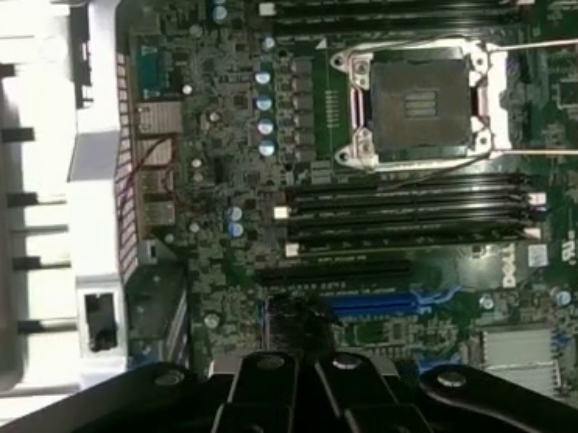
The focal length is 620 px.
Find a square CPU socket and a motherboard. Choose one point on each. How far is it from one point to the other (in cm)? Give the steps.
Square CPU socket: at (419, 98), depth ≈ 36.0 cm
Motherboard: at (402, 140), depth ≈ 36.0 cm
Difference in the image plane ≈ 2.7 cm
Depth difference = 36.0 - 36.0 = 0.0 cm
Distance = sqrt(difference in the image plane^2 + depth difference^2) = sqrt(2.7^2 + 0.0^2) = 2.7 cm
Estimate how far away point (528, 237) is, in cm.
35.2
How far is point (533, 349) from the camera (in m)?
0.36
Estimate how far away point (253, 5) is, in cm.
35.5
